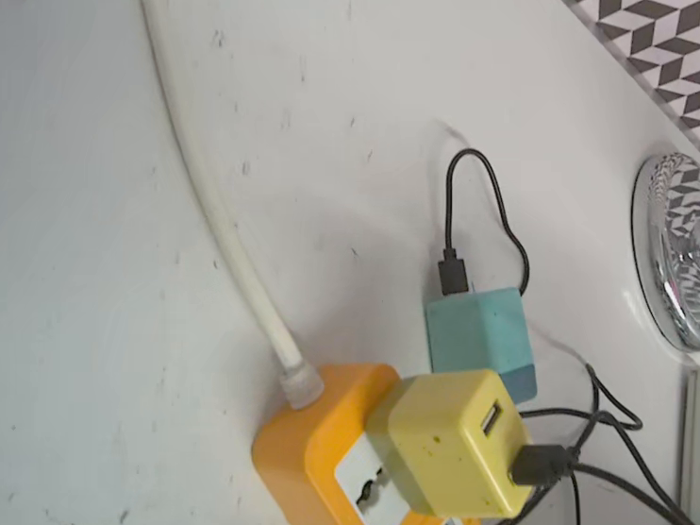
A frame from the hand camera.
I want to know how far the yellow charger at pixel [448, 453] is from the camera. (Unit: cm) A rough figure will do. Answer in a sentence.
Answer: From the lens, the yellow charger at pixel [448, 453] is about 20 cm away.
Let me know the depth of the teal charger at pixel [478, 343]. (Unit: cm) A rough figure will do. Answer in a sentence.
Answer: From the lens, the teal charger at pixel [478, 343] is about 28 cm away.
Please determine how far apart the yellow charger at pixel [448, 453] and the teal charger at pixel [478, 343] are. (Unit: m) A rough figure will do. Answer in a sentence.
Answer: In the real scene, the yellow charger at pixel [448, 453] and the teal charger at pixel [478, 343] are separated by 0.08 m, point to point.
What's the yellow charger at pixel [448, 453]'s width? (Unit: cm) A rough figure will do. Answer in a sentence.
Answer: From the image, the width of the yellow charger at pixel [448, 453] is estimated at 5 cm.
